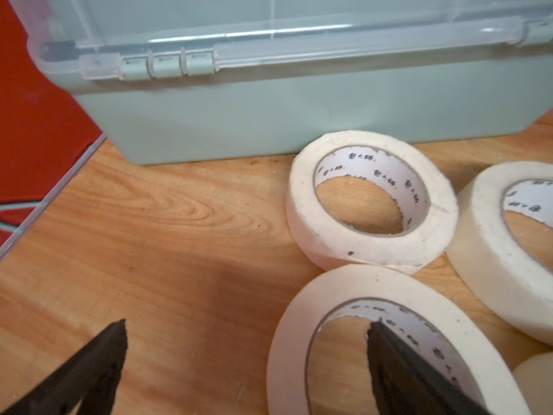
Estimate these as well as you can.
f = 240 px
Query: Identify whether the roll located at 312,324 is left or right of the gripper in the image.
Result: right
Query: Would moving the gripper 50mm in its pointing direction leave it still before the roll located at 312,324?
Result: no
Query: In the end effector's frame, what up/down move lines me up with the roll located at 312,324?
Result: 31mm down
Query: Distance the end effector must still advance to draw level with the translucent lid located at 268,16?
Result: 104mm
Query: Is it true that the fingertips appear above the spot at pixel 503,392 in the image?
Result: yes
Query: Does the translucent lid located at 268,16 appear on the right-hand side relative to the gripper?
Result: yes
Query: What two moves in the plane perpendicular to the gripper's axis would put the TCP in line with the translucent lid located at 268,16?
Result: 15mm right, then 112mm up
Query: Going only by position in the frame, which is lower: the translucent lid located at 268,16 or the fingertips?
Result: the fingertips
